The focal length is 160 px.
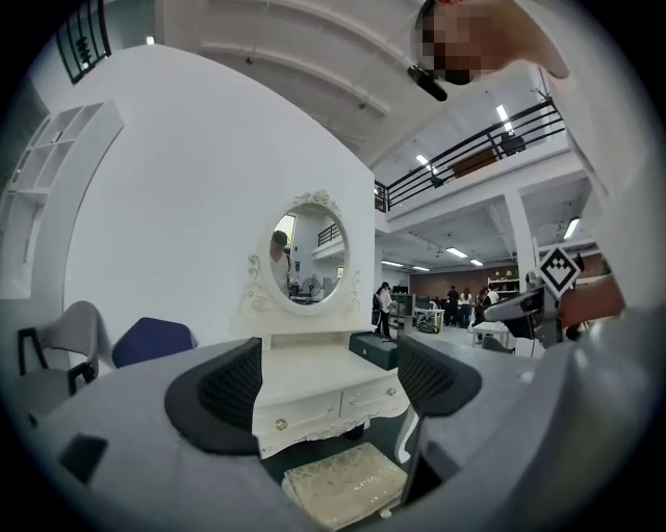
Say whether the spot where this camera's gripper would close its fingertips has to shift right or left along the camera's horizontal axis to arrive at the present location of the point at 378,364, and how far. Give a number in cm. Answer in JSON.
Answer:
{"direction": "right", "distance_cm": 16.1}

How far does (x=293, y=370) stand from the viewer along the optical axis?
46.0 cm

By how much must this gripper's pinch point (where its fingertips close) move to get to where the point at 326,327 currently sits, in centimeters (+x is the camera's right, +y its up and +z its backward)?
(-4.3, -29.6, -68.4)

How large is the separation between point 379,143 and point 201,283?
5.47 metres

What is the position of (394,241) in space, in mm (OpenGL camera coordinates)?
(1807, 603, -4370)

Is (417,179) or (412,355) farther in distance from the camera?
(417,179)

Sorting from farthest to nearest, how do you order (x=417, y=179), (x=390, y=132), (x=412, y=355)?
(x=390, y=132), (x=417, y=179), (x=412, y=355)

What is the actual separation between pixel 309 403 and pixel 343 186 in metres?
1.12

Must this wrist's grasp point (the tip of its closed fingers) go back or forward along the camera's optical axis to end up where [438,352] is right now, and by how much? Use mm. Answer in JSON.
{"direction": "back", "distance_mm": 56}

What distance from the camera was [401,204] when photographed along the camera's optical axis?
3.40m

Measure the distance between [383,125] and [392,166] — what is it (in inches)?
59.46

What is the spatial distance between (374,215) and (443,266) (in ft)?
22.57

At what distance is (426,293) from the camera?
635.7cm

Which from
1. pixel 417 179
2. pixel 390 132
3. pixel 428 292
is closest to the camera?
pixel 417 179

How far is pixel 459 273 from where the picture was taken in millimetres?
5607

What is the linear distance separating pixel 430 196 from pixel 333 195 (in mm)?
2439

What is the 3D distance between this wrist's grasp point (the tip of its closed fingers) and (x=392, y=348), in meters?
0.52

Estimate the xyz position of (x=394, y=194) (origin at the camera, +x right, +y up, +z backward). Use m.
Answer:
(1.638, 1.786, -3.800)

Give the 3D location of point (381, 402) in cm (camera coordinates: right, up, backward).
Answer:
(18.2, -52.9, -45.6)

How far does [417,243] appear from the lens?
410.1cm

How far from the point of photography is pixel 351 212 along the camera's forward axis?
987 millimetres

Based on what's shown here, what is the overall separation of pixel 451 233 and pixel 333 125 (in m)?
4.77

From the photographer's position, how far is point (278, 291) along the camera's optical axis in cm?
71.5

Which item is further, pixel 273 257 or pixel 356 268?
pixel 356 268

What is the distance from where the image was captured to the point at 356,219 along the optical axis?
1.00m

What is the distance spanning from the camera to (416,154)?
14.539ft

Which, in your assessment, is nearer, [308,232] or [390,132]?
[308,232]
